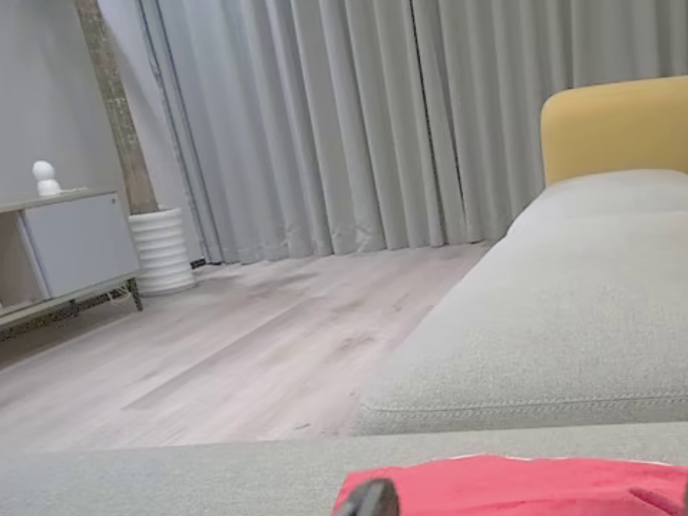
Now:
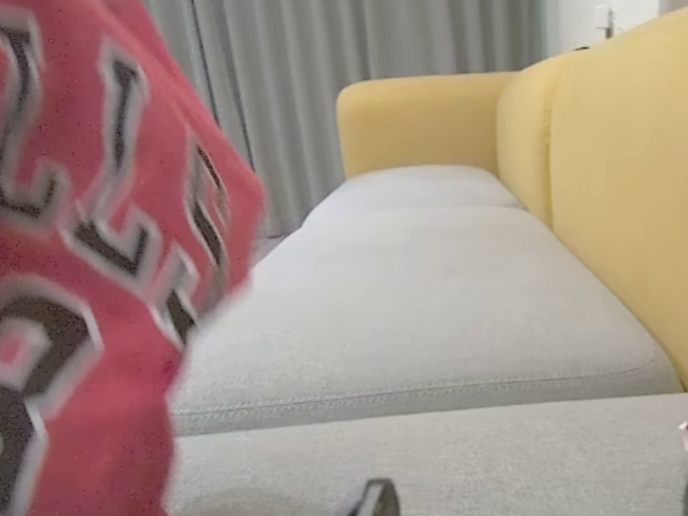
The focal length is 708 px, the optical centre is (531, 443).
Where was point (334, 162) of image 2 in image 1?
[535, 169]
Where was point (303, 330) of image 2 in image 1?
[523, 334]
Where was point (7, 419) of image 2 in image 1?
moved
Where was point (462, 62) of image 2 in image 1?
[665, 63]
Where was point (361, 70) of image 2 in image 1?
[565, 76]
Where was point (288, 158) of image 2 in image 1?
[491, 165]
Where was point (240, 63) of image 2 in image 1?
[452, 78]
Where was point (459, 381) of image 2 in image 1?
[678, 391]
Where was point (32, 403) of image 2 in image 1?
moved
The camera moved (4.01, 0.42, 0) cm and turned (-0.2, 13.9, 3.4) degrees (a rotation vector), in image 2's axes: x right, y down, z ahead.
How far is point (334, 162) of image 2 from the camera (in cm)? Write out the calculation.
In image 1: (535, 169)
Lens distortion: small
Without the rotation = (535, 169) rotated by (0.2, -13.9, -3.4) degrees = (343, 163)
Parallax in x = 343 - 334 = 9 px, too small to triangulate
Depth ≈ 353.9 cm
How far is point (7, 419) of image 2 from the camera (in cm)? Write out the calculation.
In image 1: it moved, so can't triangulate
Depth ≈ 22.2 cm
